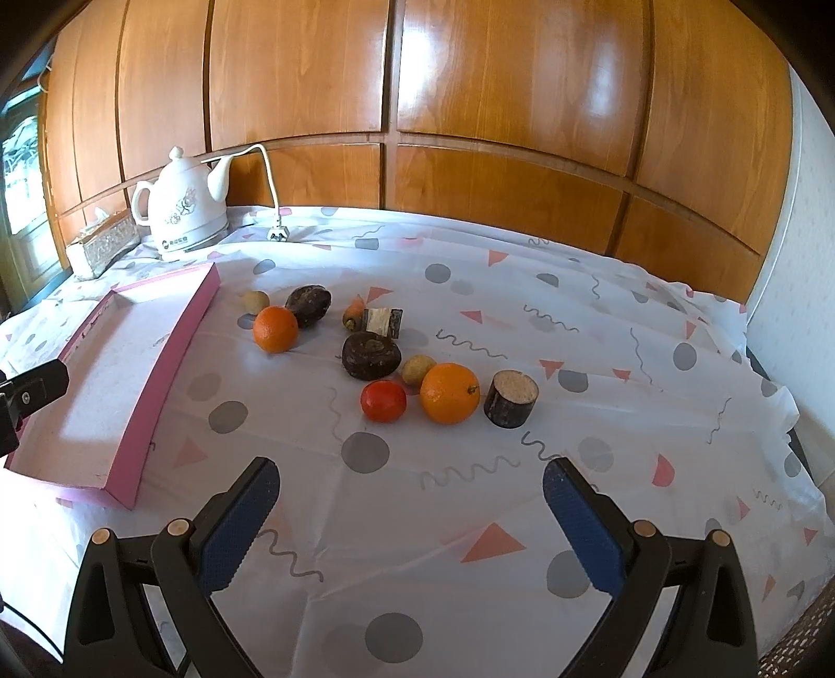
<question>If a pointer landed on the white kettle when it was meant for the red fruit seen at <381, 399>, which direction would correct it, right or left?</question>
<answer>right</answer>
<question>Suppose a light puff of air blows the orange seen at <450, 394> slightly toward the camera's left. Do the orange seen at <450, 394> and the white kettle end up further apart or closer together?</question>
<answer>closer together</answer>
<question>Suppose a sound pulse were emitted from the camera. Which would it hit later, the white kettle or the red fruit seen at <381, 399>?</question>
<answer>the white kettle</answer>
